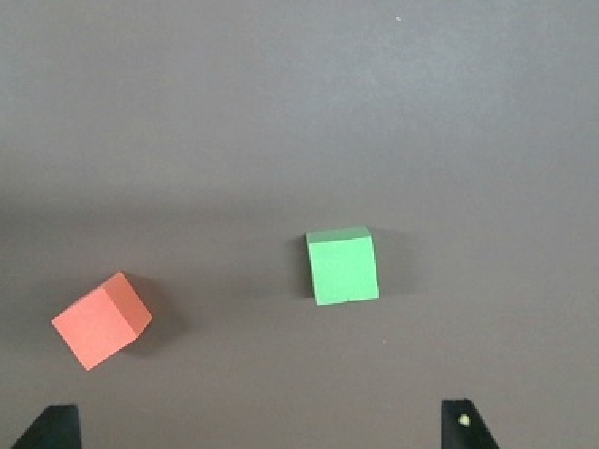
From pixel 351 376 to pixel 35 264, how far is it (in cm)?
34.6

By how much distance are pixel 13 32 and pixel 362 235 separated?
0.40 metres

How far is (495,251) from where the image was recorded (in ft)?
2.05

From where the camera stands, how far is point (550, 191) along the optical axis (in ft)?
2.01

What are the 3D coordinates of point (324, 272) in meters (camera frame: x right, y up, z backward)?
(0.023, -0.043, -0.570)

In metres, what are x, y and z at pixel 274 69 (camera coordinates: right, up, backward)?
(-0.024, 0.153, -0.596)

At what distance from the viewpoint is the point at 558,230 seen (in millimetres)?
619

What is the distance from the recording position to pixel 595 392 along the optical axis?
25.52 inches

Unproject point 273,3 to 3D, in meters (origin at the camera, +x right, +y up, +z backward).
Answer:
(-0.025, 0.214, -0.585)

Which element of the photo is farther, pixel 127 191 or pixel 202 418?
pixel 202 418

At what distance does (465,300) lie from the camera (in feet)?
2.08

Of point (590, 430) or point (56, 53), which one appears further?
point (590, 430)

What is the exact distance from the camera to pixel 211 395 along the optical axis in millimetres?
656

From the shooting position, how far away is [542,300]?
0.63 metres

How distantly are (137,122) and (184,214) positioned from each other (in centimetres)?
10.3

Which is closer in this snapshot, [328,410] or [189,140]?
[189,140]

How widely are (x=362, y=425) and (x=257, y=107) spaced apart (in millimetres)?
350

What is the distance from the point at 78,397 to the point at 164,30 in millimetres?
391

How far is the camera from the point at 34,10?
0.59 metres

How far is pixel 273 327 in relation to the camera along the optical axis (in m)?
0.64

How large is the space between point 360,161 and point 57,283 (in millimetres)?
335
